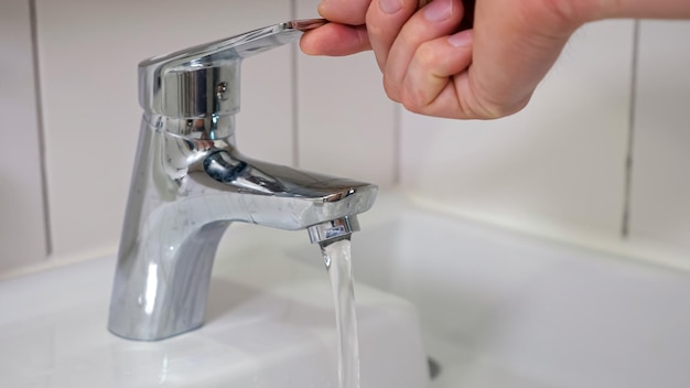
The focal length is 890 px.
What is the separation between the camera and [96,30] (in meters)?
0.53

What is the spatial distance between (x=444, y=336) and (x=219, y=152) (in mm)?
289

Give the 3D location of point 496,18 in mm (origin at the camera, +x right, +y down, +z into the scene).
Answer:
(57, -66, 332)

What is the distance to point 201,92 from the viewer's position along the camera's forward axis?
0.43 meters

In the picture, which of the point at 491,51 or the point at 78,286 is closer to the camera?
the point at 491,51

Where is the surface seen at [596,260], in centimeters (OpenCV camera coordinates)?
(17, 4, 59)

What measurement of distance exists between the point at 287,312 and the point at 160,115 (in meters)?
0.15

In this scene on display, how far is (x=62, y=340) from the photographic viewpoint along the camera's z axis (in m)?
0.48

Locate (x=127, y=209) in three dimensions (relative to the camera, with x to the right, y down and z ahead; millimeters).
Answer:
(-115, 8, 471)

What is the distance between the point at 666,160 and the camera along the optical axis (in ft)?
1.92

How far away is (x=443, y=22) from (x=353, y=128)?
1.06ft

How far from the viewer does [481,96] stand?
39 centimetres

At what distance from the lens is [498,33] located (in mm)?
336

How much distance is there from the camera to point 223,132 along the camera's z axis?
44 centimetres

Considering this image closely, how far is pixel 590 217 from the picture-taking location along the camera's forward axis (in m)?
0.63

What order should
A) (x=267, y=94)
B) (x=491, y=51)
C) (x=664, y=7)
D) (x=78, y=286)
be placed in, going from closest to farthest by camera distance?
(x=664, y=7) → (x=491, y=51) → (x=78, y=286) → (x=267, y=94)

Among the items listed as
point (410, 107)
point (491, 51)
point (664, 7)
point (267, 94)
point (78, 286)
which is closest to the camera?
point (664, 7)

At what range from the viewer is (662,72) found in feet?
1.88

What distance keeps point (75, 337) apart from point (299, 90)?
0.26 metres

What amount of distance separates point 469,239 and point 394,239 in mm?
61

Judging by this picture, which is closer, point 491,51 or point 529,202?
point 491,51

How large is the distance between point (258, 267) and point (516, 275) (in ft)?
0.60
